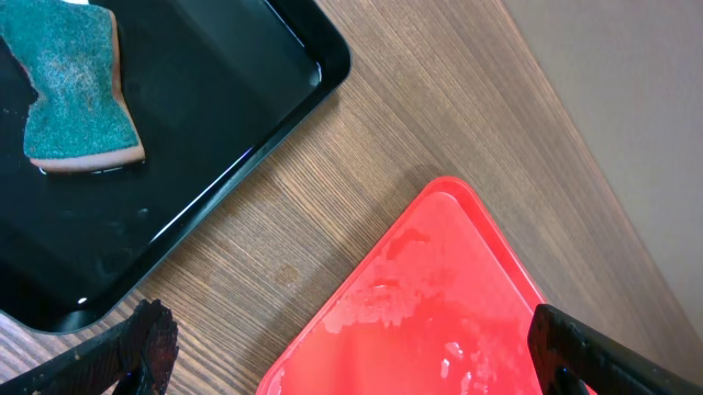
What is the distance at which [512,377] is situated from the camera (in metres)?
0.407

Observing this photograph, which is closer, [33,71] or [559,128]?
[33,71]

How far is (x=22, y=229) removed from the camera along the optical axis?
209 millimetres

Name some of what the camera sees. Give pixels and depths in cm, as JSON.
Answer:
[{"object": "teal-and-tan sponge", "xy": [77, 92], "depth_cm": 20.0}, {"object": "red tray", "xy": [439, 296], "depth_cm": 36.2}]

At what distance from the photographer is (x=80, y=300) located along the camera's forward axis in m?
0.220

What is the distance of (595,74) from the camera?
0.444m

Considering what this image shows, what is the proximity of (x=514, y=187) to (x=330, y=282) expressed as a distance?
0.268 m

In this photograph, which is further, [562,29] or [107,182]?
[562,29]

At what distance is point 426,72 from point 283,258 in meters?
0.243

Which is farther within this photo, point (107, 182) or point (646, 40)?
point (646, 40)

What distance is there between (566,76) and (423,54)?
0.227 m

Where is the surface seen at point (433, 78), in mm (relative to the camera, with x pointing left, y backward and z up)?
(-87, -382, 129)

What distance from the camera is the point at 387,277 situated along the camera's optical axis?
1.089ft

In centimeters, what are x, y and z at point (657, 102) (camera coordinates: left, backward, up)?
(-36.9, -42.6, 11.7)

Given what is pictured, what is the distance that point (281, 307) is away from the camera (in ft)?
0.934

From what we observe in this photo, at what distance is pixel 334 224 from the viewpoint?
0.313 m

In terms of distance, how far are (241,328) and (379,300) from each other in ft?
0.405

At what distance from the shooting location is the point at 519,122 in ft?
1.470
